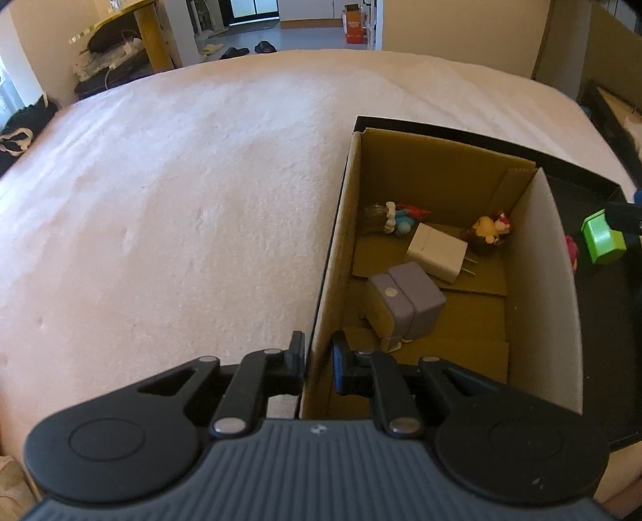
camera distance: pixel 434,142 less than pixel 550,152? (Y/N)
Y

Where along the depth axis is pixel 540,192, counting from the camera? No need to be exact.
~0.17 metres

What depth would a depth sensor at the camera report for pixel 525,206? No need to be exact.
~0.19 metres

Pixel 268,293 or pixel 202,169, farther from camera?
Pixel 202,169

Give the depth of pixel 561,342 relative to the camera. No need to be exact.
~0.13 metres

